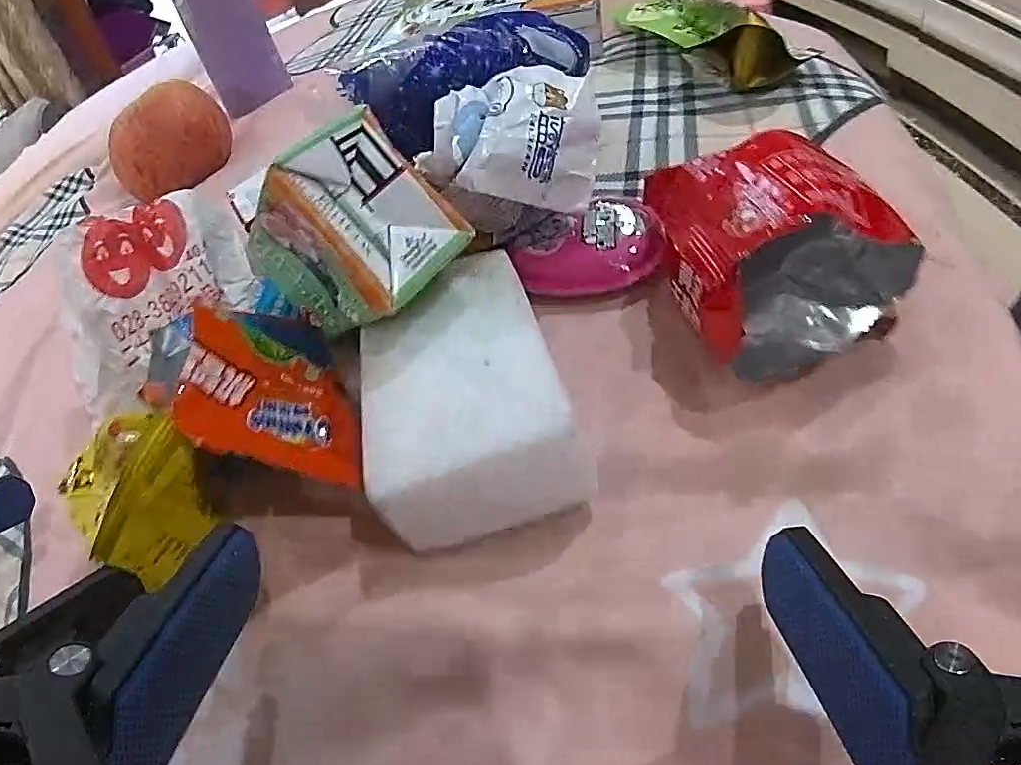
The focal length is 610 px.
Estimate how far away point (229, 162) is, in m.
0.384
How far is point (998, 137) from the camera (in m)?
0.823
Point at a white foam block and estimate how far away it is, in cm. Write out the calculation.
Pixel: (467, 392)
Opposite edges: (361, 434), (558, 370)
Size in the image = sqrt((558 - 361)^2 + (434 - 370)^2) = 207 px
Real size: about 4.8 cm
Distance from the camera = focal length * real size / size in the image = 610 * 4.8 / 207 = 14.1 cm
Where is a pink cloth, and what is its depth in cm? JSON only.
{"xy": [497, 715], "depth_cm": 11.6}
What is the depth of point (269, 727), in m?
0.123
